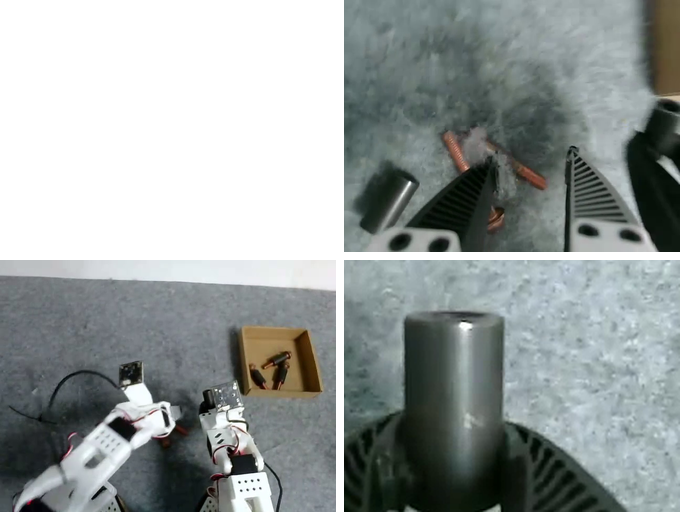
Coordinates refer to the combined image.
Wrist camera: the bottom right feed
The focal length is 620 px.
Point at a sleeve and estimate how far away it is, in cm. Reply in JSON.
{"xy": [454, 386], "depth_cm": 10.4}
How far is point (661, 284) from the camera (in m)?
0.212
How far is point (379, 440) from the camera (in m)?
0.102
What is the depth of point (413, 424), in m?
0.105
